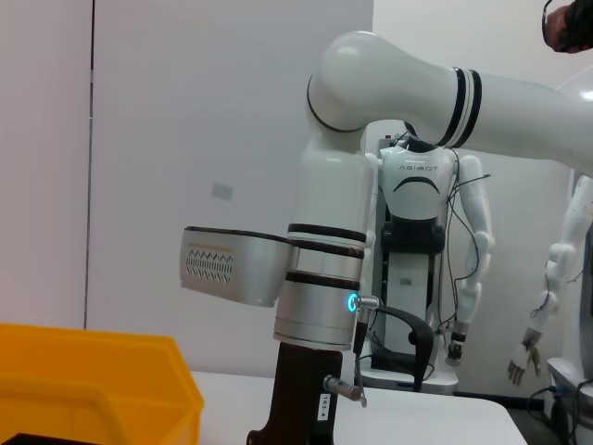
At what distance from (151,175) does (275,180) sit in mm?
182

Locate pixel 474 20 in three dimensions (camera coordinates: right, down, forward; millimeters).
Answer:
(846, -937, 2614)

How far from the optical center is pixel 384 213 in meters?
2.523

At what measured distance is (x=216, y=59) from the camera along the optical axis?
2.652ft

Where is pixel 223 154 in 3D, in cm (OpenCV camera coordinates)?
(-9.6, -10.2, 81.4)

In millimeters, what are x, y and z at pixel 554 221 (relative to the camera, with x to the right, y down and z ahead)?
(1262, -18, 2720)

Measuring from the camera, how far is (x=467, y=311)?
2.253m

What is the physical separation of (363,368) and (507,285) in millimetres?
876

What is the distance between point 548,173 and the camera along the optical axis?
270.1cm

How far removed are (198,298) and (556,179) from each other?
2.361m

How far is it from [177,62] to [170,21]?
5.8 cm

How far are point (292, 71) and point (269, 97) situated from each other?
0.159 ft

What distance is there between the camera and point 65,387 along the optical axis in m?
0.414

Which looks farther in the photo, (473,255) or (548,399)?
(548,399)

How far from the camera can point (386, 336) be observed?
2569mm

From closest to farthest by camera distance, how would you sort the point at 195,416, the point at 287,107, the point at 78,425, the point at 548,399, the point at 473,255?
1. the point at 78,425
2. the point at 195,416
3. the point at 287,107
4. the point at 473,255
5. the point at 548,399

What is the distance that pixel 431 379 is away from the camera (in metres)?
2.330

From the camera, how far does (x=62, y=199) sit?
0.771 metres

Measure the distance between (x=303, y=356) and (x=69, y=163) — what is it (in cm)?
49.3

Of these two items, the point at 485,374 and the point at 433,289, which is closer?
the point at 433,289

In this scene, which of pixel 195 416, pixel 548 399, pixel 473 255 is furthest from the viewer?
pixel 548 399

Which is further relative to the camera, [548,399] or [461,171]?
[548,399]

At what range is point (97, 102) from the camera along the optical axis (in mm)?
824
